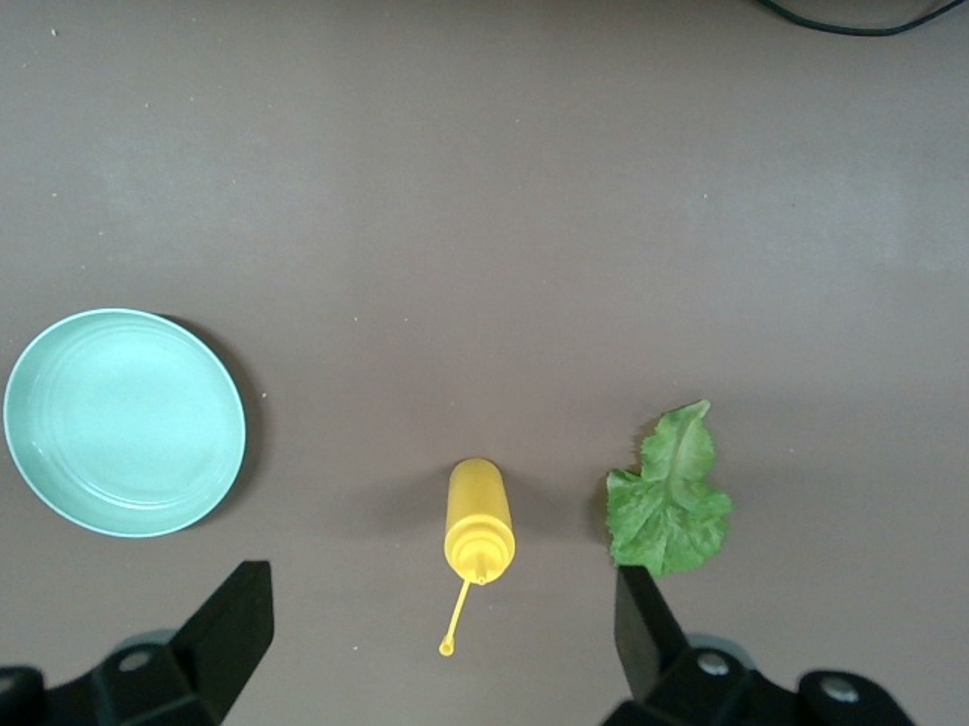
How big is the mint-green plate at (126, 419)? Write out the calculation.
True span ≈ 19.8 cm
Edge pixels: (14, 367), (233, 477)
Apparent span = √((233 − 14)² + (477 − 367)²) = 245 px
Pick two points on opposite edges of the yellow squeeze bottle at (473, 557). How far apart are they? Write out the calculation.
True span ≈ 4.4 cm
Edge pixels: (445, 556), (511, 559)
Apparent span = √((511 − 445)² + (559 − 556)²) = 66 px
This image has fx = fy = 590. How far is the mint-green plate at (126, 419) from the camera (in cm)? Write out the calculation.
Distance = focal length × true span / apparent span = 590 × 19.8 / 245 = 47.7 cm
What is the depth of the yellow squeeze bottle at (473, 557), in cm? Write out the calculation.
Distance = focal length × true span / apparent span = 590 × 4.4 / 66 = 39.3 cm
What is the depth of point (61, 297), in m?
0.494
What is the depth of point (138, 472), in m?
0.515
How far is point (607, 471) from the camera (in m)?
0.536
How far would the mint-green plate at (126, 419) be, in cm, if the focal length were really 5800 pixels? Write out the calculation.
Distance = focal length × true span / apparent span = 5800 × 19.8 / 245 = 468.7 cm
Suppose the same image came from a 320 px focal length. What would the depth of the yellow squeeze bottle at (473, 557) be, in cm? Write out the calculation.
Distance = focal length × true span / apparent span = 320 × 4.4 / 66 = 21.3 cm
